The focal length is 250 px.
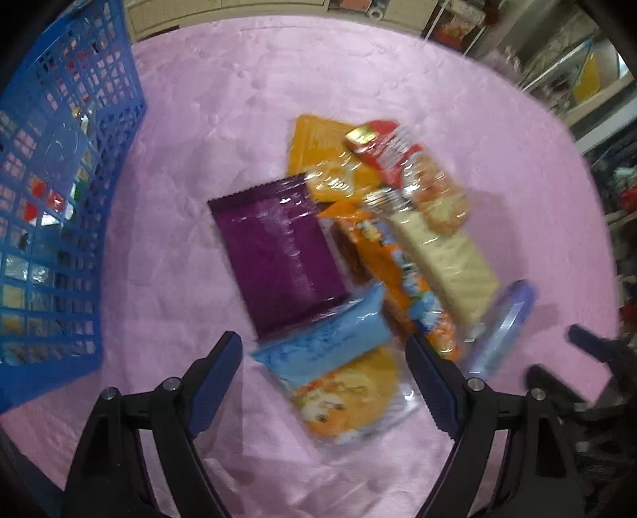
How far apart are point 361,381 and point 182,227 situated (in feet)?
0.386

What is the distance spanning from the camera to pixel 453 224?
12.9 cm

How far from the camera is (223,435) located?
0.301 ft

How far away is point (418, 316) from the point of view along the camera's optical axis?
4.27 inches

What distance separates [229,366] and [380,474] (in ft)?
0.329

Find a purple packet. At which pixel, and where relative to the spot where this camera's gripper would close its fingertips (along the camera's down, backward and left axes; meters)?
(279, 255), offset (-0.041, 0.019, 0.020)

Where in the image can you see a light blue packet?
[327, 339]

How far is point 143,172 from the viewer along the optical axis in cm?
11.5

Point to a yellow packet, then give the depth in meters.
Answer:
(319, 148), 0.130 meters

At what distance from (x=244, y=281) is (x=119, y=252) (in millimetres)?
81

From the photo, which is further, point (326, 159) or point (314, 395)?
point (326, 159)

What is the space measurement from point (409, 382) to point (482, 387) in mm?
49

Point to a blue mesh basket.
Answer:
[60, 199]

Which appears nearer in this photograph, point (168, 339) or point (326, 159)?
point (168, 339)

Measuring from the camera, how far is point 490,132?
0.161 metres

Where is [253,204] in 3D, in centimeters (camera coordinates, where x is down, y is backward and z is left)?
(-3.1, -11.4, 3.4)

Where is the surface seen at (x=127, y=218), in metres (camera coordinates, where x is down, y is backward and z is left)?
(-0.029, -0.108, 0.116)

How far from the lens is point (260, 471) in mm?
88

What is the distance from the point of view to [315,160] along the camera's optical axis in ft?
0.419

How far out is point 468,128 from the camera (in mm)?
155
